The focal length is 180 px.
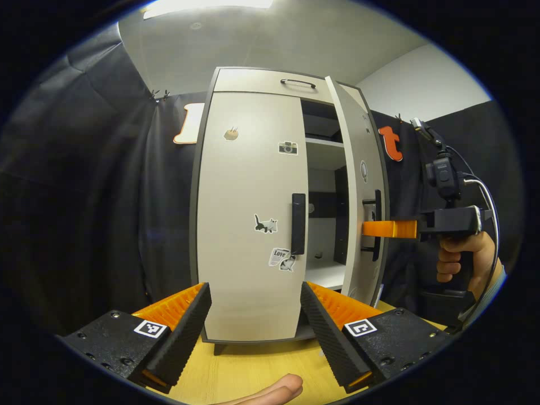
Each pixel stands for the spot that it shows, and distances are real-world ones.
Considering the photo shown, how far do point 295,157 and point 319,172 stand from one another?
360mm

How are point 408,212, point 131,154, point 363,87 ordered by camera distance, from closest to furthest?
point 131,154, point 408,212, point 363,87

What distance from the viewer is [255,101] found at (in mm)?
403

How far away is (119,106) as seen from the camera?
0.43m

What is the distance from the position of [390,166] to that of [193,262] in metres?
1.04

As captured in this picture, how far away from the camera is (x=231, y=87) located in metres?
0.40

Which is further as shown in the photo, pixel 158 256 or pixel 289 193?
pixel 158 256

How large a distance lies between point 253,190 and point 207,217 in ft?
0.38

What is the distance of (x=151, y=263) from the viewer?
69.1 cm

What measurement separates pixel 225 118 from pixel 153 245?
71.4 cm

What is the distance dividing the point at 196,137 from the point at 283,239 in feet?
2.20

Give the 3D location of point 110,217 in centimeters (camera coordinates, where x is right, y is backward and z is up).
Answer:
(-60.5, -48.9, -6.3)

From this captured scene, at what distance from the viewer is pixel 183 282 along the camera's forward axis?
70.7 cm

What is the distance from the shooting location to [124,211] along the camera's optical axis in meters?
0.58

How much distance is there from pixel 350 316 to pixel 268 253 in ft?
0.99

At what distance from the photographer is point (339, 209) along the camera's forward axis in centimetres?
71.2

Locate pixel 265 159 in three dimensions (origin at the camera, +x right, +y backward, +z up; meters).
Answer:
(-0.009, -0.390, 0.109)

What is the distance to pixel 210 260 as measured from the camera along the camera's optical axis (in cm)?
35.1

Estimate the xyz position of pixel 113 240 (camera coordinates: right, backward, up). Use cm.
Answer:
(-60.7, -49.2, -16.6)

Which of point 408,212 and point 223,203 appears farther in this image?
point 408,212

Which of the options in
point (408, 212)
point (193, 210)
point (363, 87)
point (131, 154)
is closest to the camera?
point (193, 210)

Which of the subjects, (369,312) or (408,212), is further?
(408,212)

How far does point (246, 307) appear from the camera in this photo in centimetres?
35.9
